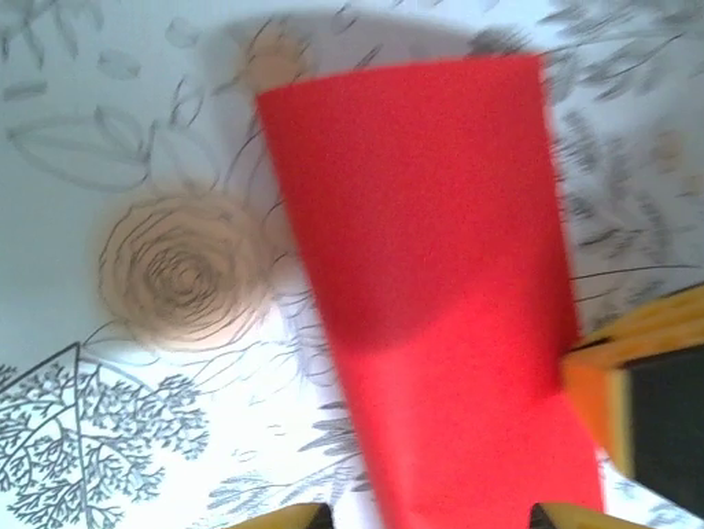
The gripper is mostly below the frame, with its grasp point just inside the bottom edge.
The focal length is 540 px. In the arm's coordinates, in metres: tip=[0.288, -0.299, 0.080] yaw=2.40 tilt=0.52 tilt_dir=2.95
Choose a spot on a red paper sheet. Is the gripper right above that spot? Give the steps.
Red paper sheet: at (415, 172)
Spot straight below the gripper: (328, 416)
Offset right in the picture ≈ 0.022 m
Offset up in the picture ≈ 0.066 m
Picture right, in the arm's axes = (cos(yaw), sin(yaw)) = (cos(2.40), sin(2.40)) = (-0.737, 0.675)
Picture up, in the arm's axes = (-sin(yaw), cos(yaw)) = (-0.675, -0.737)
Move = offset right × picture right + offset up × picture up = 0.022 × (-0.737, 0.675) + 0.066 × (-0.675, -0.737) = (-0.061, -0.034) m
Goal = tip + move = (0.288, -0.299) + (-0.061, -0.034) = (0.227, -0.333) m
Length of the move = √((-0.061)² + (-0.034)²) = 0.070 m
Lined up (within 0.02 m)? 0.070 ≥ 0.02, so no
